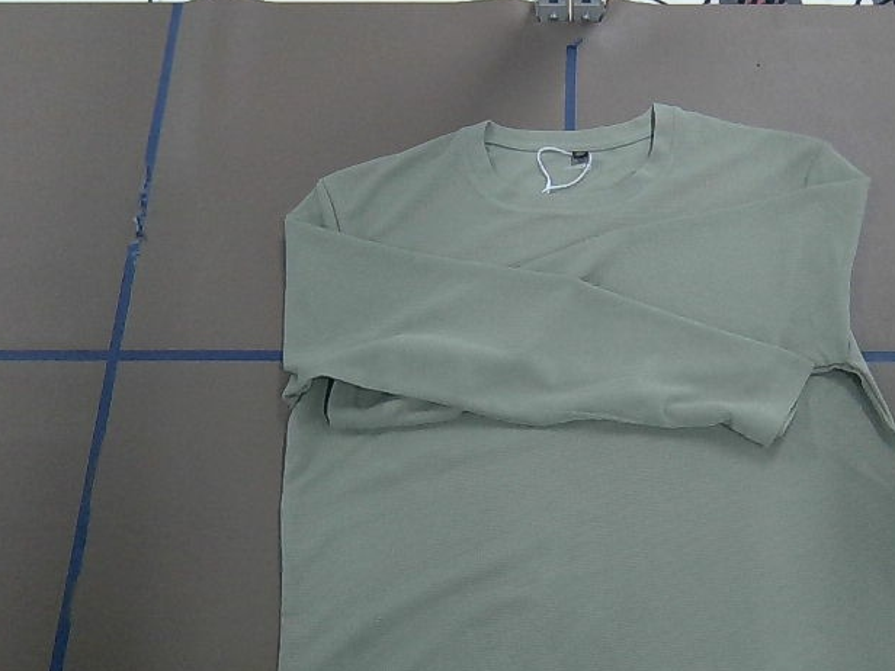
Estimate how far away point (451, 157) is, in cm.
96.8
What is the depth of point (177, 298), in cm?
91.6
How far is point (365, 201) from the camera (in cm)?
94.7
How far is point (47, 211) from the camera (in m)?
0.942
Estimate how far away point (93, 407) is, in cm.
87.5
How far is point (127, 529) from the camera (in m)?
0.833
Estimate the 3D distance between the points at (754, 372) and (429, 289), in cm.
30.0
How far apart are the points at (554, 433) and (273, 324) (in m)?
0.272
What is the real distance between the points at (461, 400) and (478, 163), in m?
0.254
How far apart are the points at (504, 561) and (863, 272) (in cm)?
42.3
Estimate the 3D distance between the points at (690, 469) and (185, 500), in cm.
42.4
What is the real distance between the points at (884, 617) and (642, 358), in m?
0.297
